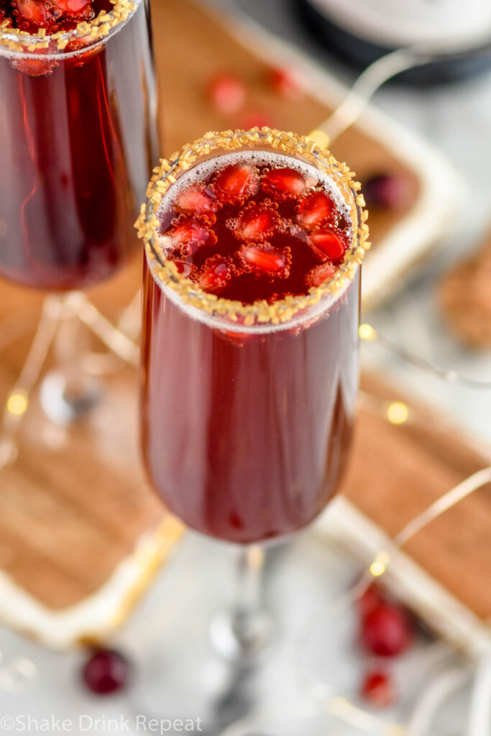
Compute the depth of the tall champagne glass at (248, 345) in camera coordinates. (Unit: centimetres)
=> Depth: 33.8 centimetres.
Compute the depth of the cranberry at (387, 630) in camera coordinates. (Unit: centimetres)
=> Depth: 48.3 centimetres.
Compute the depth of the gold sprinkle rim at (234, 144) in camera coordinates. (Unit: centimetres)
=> Depth: 35.6 centimetres.
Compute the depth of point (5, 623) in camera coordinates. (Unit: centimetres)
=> Depth: 47.6 centimetres.
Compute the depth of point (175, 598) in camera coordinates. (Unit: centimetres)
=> Depth: 50.1 centimetres.
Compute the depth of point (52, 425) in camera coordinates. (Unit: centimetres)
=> Depth: 51.8 centimetres.
